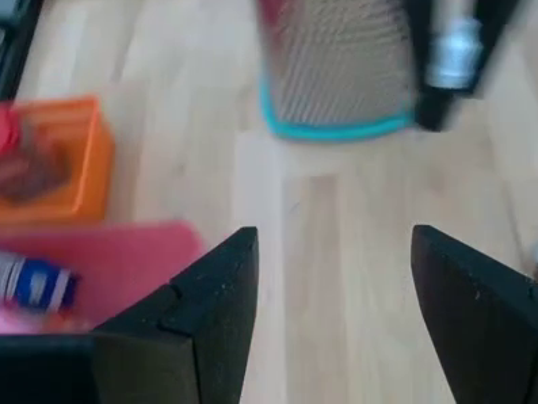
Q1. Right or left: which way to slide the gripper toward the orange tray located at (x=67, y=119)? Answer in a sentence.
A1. The side of the gripper that the orange tray located at (x=67, y=119) is on is the left.

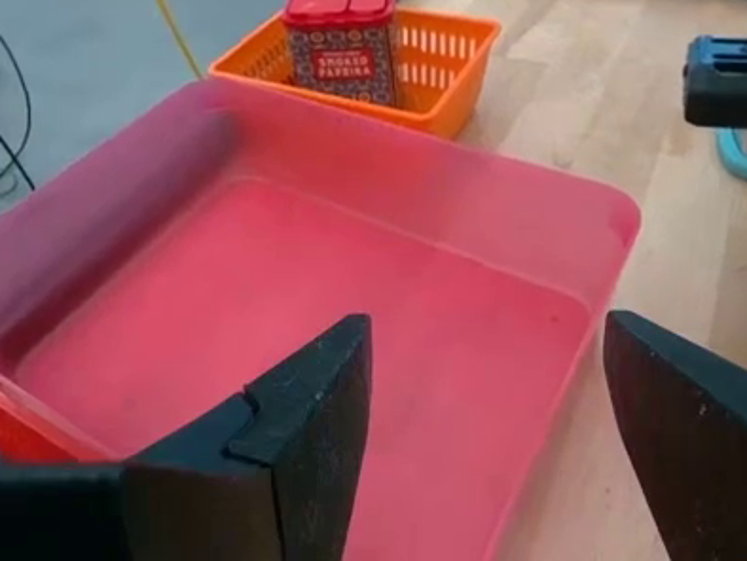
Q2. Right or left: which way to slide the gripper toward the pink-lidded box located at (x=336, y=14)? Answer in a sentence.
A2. The side of the gripper that the pink-lidded box located at (x=336, y=14) is on is the left.

